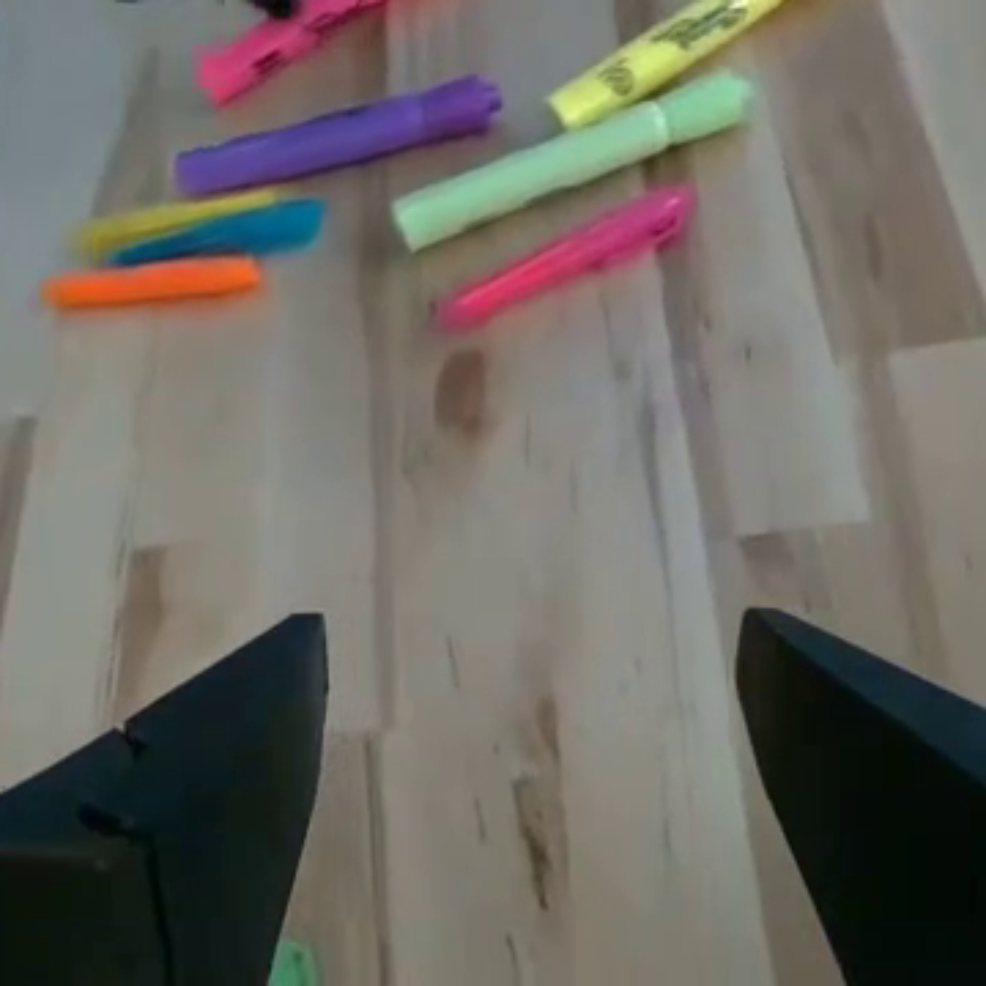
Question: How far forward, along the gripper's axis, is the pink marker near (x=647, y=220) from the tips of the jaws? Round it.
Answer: 8 inches

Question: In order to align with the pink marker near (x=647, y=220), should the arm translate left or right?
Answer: right

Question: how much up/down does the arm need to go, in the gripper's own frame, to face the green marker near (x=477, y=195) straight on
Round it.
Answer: 2 inches up

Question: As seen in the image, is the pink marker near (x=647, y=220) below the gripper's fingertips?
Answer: no

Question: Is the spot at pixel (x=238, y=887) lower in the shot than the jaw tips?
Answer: yes

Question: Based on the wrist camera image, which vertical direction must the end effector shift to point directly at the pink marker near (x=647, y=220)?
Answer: up

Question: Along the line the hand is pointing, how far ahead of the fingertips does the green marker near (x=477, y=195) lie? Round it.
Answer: 8 inches

